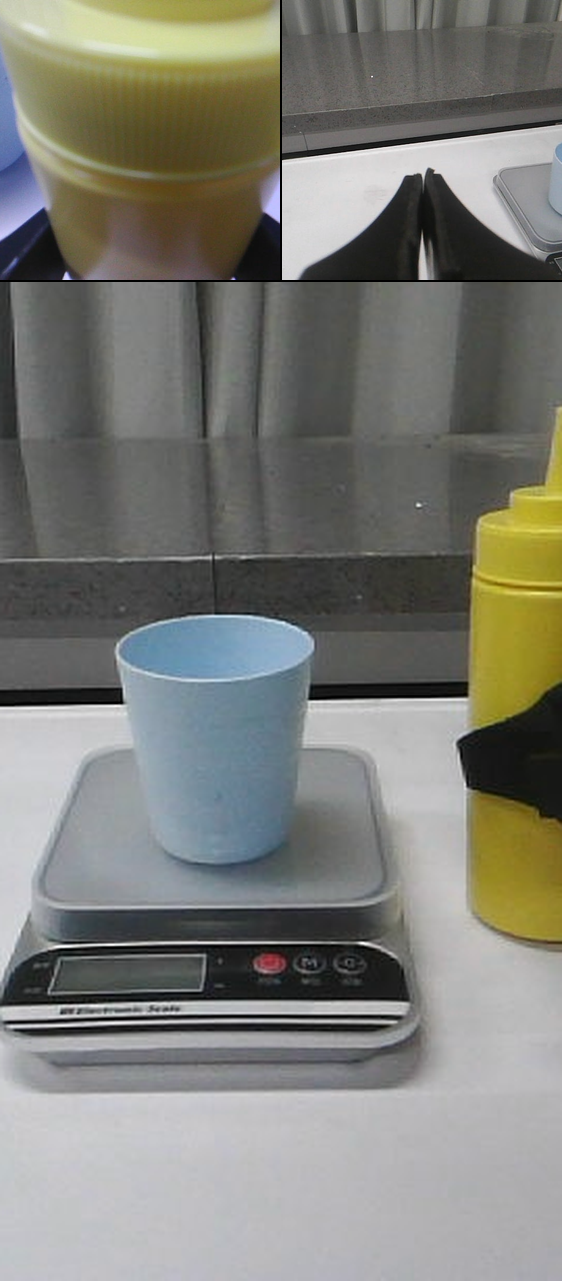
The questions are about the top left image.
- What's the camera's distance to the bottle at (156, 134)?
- 63 mm
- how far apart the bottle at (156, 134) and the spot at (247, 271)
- 37 mm
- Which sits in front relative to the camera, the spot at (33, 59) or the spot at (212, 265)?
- The spot at (212, 265)
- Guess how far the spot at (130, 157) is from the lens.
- 63 mm
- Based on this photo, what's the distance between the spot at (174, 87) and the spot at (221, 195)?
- 26 mm
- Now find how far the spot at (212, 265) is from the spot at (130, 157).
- 33 mm
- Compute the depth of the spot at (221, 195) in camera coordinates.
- 64 mm
